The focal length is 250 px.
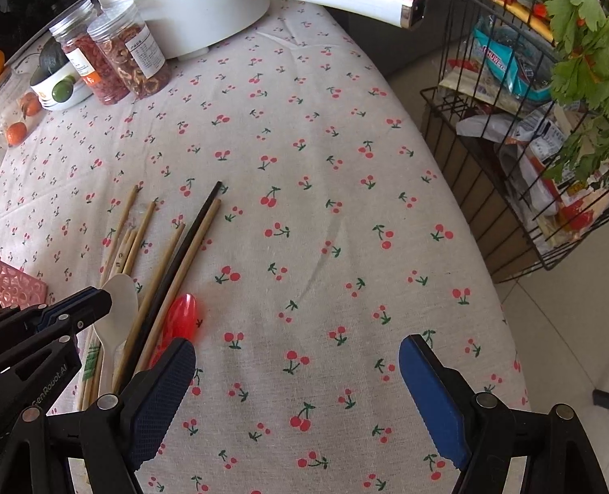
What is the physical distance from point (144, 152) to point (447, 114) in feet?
1.289

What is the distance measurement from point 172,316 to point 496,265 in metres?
0.439

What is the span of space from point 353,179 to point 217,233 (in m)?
0.110

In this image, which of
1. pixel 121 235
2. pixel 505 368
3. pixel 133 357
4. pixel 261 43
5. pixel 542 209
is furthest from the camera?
pixel 261 43

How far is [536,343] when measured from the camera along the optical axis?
1.442ft

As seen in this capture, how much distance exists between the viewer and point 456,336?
167 mm

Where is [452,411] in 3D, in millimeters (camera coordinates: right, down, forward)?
(41, 45, 66)

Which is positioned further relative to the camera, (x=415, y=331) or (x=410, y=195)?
(x=410, y=195)

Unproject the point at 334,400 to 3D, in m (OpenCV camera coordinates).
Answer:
(0.018, 0.091, 0.162)

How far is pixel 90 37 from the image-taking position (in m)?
0.196

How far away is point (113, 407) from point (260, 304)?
13.2 centimetres

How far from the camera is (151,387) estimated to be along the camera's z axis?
76 mm

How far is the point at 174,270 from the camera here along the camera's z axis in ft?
0.678

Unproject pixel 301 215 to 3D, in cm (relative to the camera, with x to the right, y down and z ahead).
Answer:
(-0.2, -2.2, 21.4)

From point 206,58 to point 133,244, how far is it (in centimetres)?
25.2

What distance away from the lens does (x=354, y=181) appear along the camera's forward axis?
0.220 metres

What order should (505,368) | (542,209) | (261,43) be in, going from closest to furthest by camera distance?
(505,368), (542,209), (261,43)

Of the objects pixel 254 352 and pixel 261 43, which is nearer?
pixel 254 352

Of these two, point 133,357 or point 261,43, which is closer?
point 133,357

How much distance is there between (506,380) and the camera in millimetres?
150

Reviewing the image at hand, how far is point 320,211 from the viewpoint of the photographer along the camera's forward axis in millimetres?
213

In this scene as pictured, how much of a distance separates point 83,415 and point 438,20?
979 millimetres

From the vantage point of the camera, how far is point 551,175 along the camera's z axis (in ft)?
0.761
